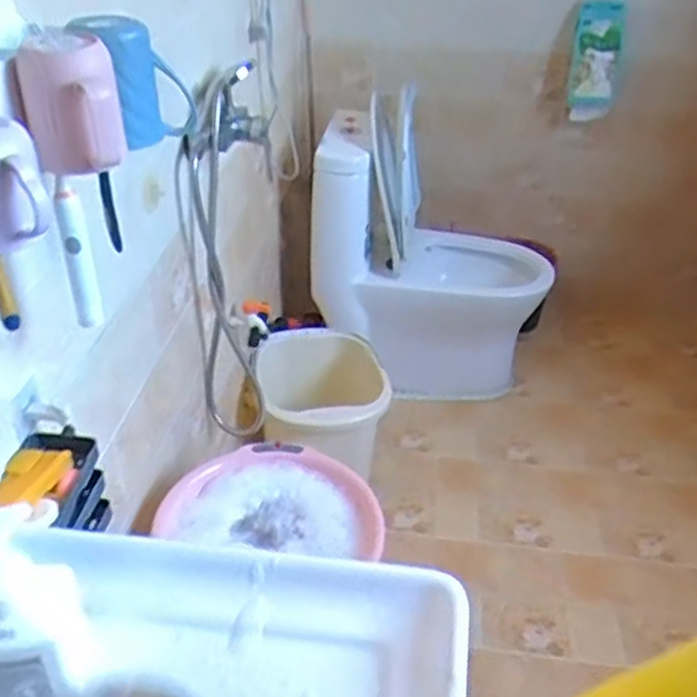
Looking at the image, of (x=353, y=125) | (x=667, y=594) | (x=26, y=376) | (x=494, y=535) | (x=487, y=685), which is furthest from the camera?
(x=353, y=125)

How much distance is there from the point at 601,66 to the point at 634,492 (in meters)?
1.14

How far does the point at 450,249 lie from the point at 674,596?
99.0 cm

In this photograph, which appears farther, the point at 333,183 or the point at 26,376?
the point at 333,183

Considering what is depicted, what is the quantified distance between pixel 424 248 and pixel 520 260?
0.25m

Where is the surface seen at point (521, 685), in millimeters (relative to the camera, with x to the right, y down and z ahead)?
(316, 616, 1405)

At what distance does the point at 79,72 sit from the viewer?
0.59 m

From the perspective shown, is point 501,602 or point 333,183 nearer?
point 501,602

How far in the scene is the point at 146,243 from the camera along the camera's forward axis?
3.605ft

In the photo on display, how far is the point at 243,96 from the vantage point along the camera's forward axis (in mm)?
1454

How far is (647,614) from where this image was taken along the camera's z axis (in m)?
1.53

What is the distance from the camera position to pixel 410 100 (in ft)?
6.79

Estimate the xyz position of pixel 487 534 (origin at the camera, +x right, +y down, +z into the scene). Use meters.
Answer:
(0.320, 0.427, 1.763)

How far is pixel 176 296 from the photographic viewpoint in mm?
1224

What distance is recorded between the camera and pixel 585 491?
1.77 meters

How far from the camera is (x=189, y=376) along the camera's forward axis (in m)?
1.34

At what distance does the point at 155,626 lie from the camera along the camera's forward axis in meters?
0.65

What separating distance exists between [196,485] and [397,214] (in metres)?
1.05

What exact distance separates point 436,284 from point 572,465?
574mm

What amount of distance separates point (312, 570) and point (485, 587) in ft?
3.41

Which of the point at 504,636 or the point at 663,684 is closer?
the point at 663,684

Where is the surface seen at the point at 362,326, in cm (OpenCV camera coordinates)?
(3.8, -6.1, 208.3)

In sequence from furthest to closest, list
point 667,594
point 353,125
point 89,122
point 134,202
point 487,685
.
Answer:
point 353,125 > point 667,594 > point 487,685 > point 134,202 > point 89,122
